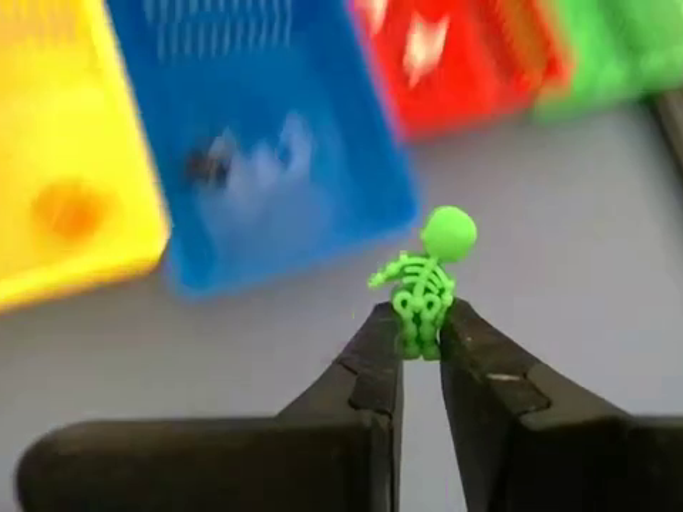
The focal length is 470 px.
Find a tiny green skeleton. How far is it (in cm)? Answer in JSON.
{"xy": [426, 286], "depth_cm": 10.3}
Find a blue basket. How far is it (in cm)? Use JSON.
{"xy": [255, 93], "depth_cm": 26.9}
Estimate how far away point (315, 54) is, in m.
0.264
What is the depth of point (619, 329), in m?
0.300
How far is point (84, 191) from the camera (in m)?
0.235
